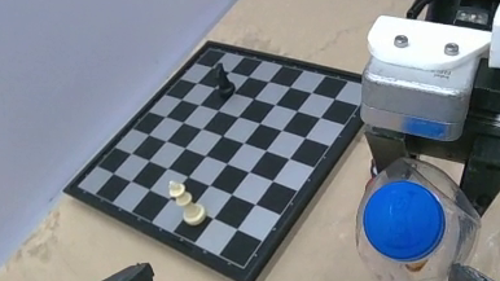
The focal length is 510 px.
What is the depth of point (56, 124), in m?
0.683
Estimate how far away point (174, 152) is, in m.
0.650
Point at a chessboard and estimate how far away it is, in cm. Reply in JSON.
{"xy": [254, 150], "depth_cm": 62.0}
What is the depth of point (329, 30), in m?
0.772
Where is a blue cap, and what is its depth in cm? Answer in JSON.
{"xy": [403, 222], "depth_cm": 18.7}
